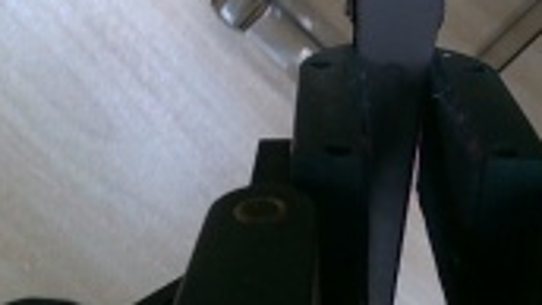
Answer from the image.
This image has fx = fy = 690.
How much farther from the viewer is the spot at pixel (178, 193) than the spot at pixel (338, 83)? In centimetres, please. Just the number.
8.3

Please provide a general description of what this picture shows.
The picture shows a close view of a dark mechanical gripper with a long, flat grey object between its jaws, above a pale surface with shiny metallic parts near the top.

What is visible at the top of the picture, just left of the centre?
A shiny, metallic, tube-like object.

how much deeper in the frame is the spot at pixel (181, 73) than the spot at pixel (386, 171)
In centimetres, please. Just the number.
6.4

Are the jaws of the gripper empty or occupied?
The jaws are occupied.

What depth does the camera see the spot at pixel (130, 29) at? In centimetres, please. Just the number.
16.1

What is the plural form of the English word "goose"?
The plural form of "goose" is "geese".

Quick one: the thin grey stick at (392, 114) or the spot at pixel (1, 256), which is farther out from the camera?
spot at pixel (1, 256)

